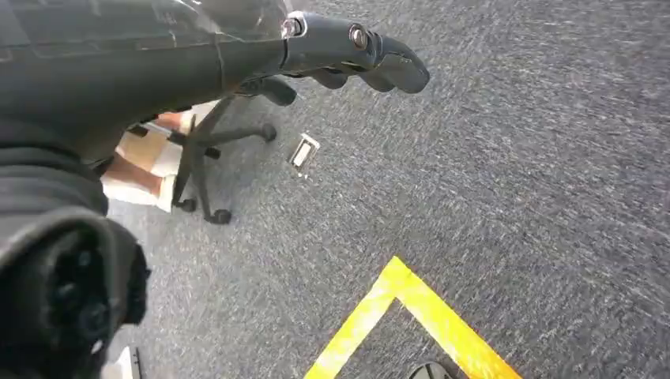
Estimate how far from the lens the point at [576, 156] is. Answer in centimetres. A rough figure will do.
50
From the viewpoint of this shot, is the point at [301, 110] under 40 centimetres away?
no
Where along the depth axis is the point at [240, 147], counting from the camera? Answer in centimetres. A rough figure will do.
114
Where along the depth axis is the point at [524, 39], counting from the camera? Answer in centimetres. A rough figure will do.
61
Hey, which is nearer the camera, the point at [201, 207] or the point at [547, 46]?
point at [547, 46]
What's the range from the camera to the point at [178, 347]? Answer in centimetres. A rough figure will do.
105
